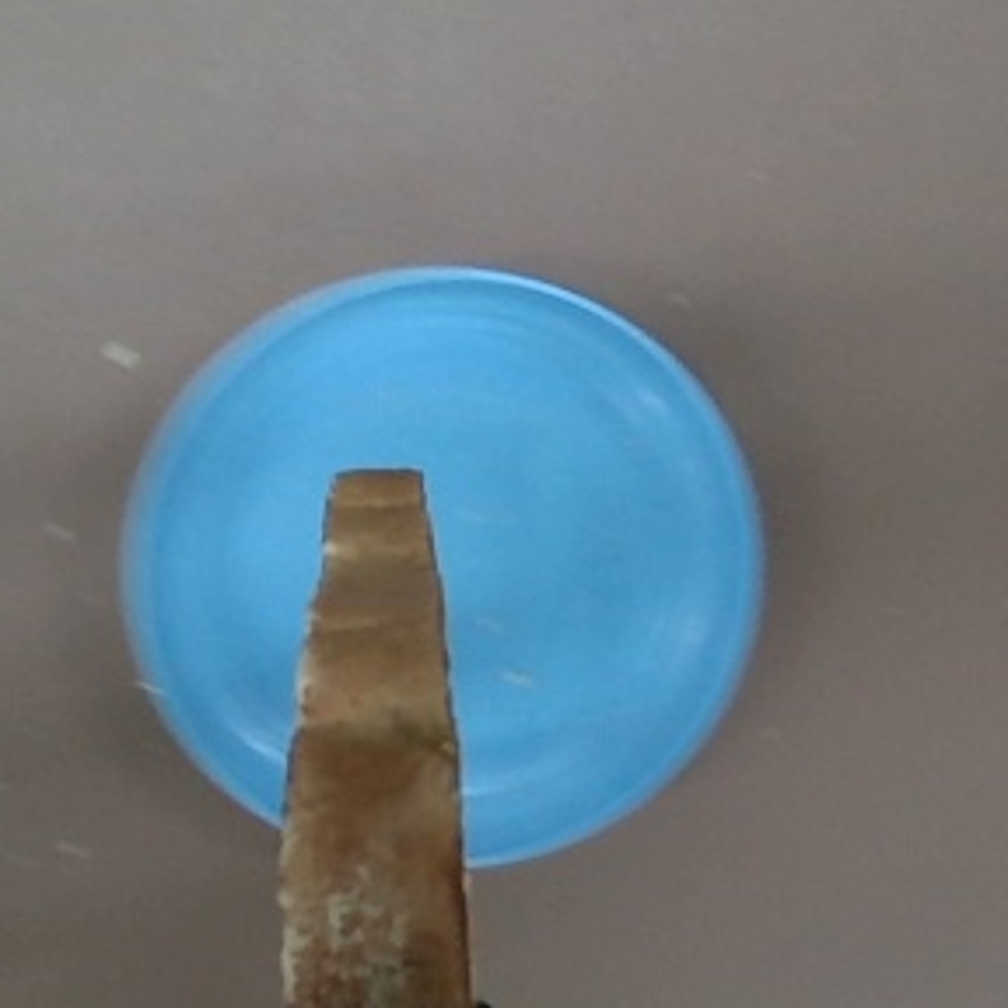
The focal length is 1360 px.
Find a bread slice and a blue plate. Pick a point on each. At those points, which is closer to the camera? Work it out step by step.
Bread slice: pixel (379, 988), depth ≈ 11.5 cm
Blue plate: pixel (582, 460), depth ≈ 44.4 cm
Comparison: 11.5 < 44.4
Answer: bread slice
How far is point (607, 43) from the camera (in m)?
0.42
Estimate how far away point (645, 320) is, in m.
0.44
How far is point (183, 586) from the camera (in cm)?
43.4
